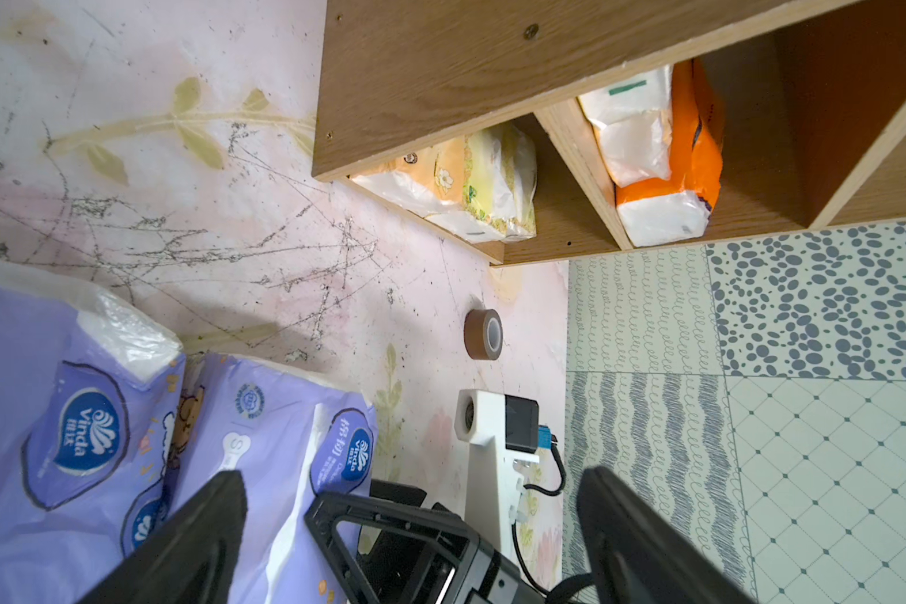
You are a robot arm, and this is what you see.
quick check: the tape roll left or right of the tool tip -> right
